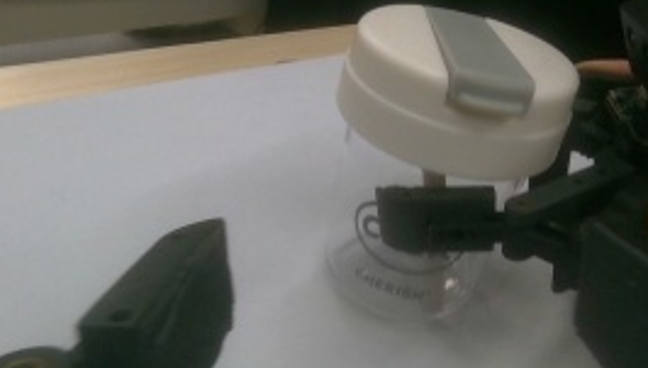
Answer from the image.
Distance of the wide cream-white round lid at (459, 84) from camera < 10 cm? Yes or no? Write "skip" for anything that's not in the picture. no
What's the 3D distance the spot at (47, 127) to the spot at (481, 271)? Roughly is fine. ~25 cm
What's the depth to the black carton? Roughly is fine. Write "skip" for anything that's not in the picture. skip
dist the spot at (546, 237) to the flat grey strip at (478, 57)? Roughly is fine. Write "skip" for anything that's not in the picture. ~6 cm
